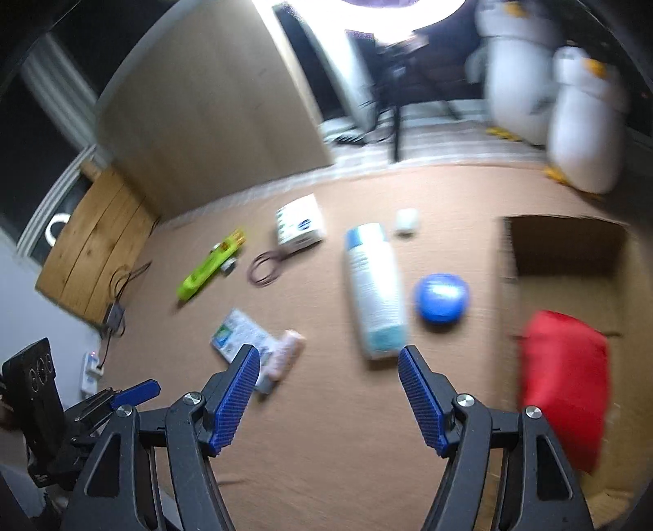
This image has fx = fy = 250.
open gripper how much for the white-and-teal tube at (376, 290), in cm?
about 4.9 centimeters
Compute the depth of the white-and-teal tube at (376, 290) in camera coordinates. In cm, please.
about 23.3 centimeters
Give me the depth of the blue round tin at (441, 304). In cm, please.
about 21.3 centimeters
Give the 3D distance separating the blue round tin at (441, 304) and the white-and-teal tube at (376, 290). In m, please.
about 0.063 meters
